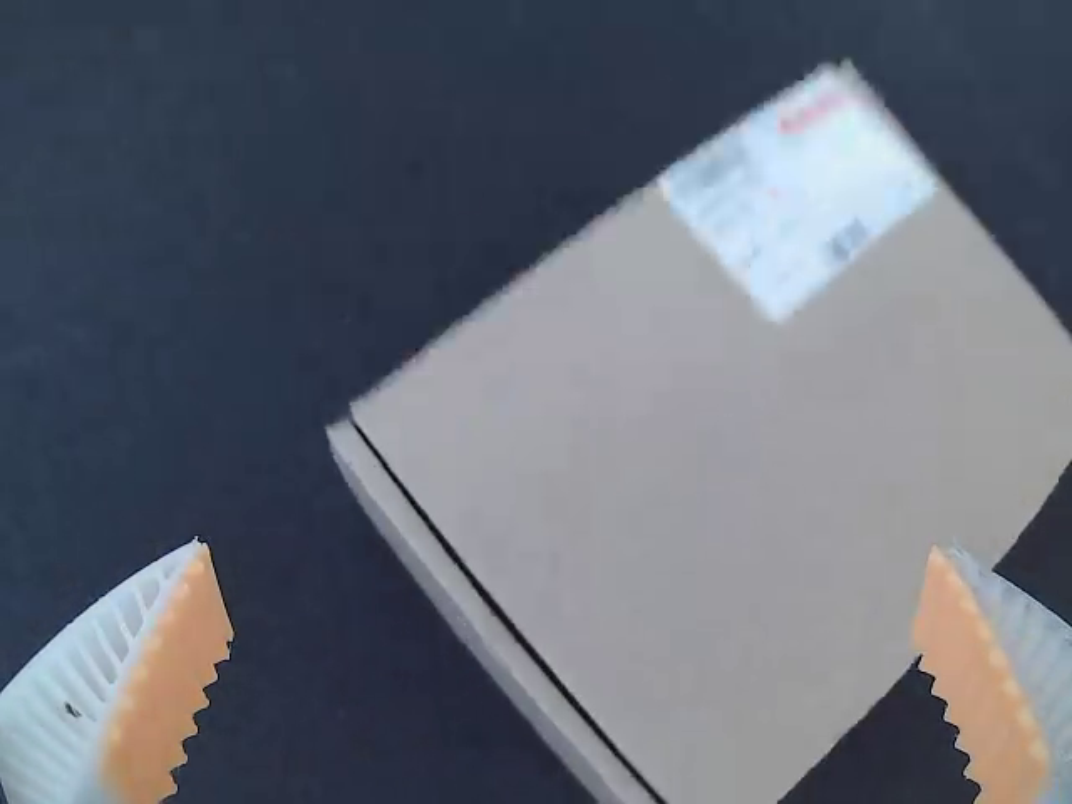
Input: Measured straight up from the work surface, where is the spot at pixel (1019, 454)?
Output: It's 9.9 cm up.
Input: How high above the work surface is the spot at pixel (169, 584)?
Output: It's 17.6 cm up.
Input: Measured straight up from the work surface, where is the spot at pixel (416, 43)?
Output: Its height is 0.0 cm.
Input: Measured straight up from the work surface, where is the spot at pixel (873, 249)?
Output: It's 9.7 cm up.
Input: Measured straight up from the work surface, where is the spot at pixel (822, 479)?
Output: Its height is 9.8 cm.
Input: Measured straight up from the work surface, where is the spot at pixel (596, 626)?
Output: It's 9.6 cm up.
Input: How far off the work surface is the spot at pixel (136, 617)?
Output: It's 18.2 cm up.
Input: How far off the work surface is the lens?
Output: The camera is at 29.6 cm.
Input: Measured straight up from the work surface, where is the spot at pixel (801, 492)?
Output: It's 9.8 cm up.
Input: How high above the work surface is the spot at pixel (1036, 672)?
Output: Its height is 21.1 cm.
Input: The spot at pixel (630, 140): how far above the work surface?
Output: It's 0.0 cm up.
